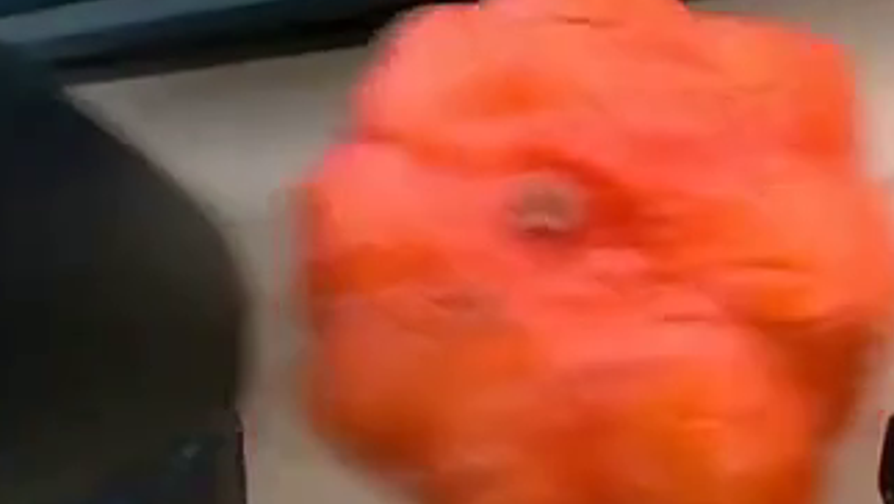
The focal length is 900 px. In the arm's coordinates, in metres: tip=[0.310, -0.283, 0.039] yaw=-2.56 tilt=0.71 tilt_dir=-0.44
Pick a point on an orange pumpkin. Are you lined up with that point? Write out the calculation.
Orange pumpkin: at (585, 289)
Spot straight below the gripper: (579, 446)
Offset right in the image ≈ 0.007 m
Offset up in the image ≈ 0.014 m
Image right, in the arm's axes = (cos(yaw), sin(yaw)) = (cos(-2.56), sin(-2.56)) = (-0.836, -0.549)
Image up, in the arm's axes = (-sin(yaw), cos(yaw)) = (0.549, -0.836)
Move = offset right × image right + offset up × image up = 0.007 × (-0.836, -0.549) + 0.014 × (0.549, -0.836) = (0.002, -0.016) m
Target = tip + move = (0.310, -0.283) + (0.002, -0.016) = (0.312, -0.299) m
Length of the move = √(0.002² + (-0.016)²) = 0.016 m
Lined up (within 0.02 m)? 0.016 < 0.02, so yes
